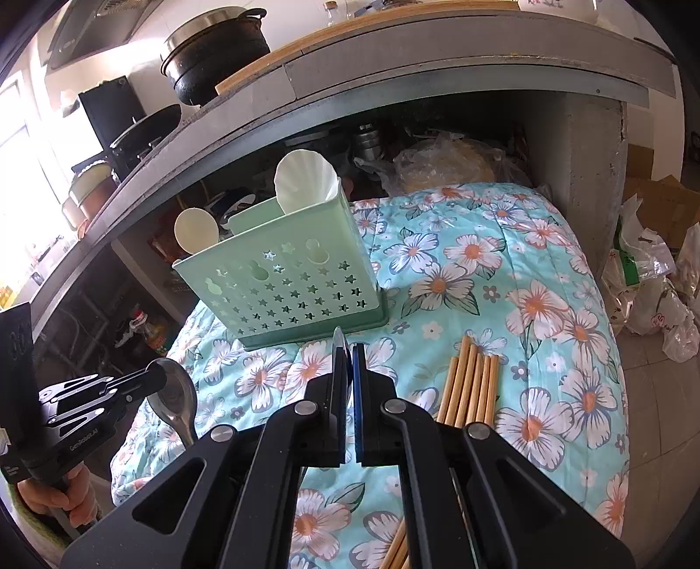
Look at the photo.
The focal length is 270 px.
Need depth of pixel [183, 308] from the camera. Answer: By my estimate, pixel [183, 308] is 41.3 inches from the camera.
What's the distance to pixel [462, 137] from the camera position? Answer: The scene depth at pixel [462, 137] is 17.5 inches.
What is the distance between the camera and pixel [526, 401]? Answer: From the viewpoint of this photo, pixel [526, 401] is 6.1 inches away.
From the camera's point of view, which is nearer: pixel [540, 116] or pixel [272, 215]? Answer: Between pixel [540, 116] and pixel [272, 215], the one more in the foreground is pixel [272, 215].
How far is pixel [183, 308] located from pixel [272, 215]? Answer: The direct distance between pixel [183, 308] and pixel [272, 215] works out to 40.9 inches.
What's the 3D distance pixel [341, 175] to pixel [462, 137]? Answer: The distance from pixel [341, 175] to pixel [462, 137] is 16.4 inches.
